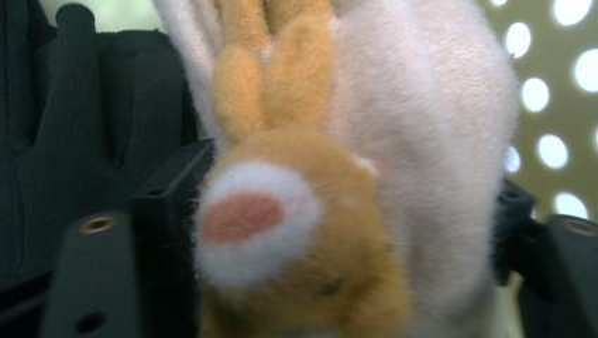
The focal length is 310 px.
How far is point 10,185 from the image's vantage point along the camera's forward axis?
8.3 cm

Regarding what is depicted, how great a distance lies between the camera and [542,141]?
3.10 inches

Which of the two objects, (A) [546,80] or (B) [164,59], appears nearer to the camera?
(A) [546,80]

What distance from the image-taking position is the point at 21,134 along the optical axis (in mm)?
88

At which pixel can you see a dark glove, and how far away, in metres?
(78,133), 0.088 metres

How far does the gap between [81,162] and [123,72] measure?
31mm

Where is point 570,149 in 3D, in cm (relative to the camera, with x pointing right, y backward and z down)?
(6.5, -7.2, -0.5)

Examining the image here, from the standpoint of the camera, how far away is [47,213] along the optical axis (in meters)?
0.081

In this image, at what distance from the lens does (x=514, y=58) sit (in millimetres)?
82

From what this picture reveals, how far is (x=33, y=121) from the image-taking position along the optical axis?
0.296 feet

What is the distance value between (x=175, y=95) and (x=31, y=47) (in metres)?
0.051

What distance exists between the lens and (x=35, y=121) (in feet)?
0.299

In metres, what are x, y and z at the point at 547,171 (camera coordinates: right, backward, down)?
(0.065, -0.079, 0.000)

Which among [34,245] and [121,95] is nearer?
[34,245]

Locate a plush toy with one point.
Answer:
[310, 233]

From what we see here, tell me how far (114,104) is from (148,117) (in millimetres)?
14

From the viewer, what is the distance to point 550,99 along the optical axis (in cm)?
7.4

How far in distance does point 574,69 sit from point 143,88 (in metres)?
0.114
